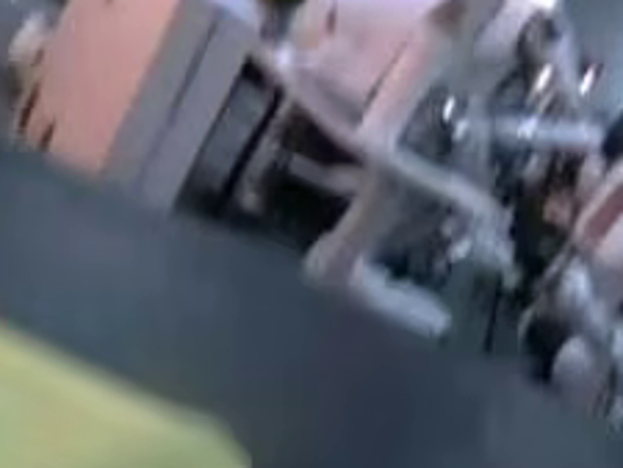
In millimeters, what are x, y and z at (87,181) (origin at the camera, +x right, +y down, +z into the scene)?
(-138, -31, 564)

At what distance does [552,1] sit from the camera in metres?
2.921

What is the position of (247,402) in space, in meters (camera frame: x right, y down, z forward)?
(-0.030, 0.079, 0.419)

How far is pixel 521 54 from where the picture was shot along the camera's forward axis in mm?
2958

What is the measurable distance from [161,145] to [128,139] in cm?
4.5

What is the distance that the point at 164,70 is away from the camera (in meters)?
1.194

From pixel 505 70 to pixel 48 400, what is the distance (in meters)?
2.837

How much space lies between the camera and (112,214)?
540mm

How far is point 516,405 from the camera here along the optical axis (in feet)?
2.137

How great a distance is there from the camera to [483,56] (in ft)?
9.862

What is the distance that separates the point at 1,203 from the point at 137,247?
7.9 cm

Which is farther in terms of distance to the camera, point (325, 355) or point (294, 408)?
point (325, 355)

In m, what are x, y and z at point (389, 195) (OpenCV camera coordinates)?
(0.134, -0.064, 1.586)

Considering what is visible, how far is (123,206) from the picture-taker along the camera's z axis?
0.559 meters

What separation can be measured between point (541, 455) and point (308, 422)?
8.55 inches

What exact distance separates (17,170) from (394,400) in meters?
0.251

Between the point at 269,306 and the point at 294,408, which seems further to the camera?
the point at 269,306

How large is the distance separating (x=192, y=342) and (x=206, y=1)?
0.816 m

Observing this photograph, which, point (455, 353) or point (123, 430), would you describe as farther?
point (455, 353)

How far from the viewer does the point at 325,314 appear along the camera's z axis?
0.593 meters

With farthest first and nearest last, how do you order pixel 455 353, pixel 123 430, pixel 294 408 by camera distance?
1. pixel 455 353
2. pixel 294 408
3. pixel 123 430

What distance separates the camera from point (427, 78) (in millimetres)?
1473

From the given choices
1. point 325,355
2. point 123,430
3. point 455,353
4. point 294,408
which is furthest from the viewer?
point 455,353
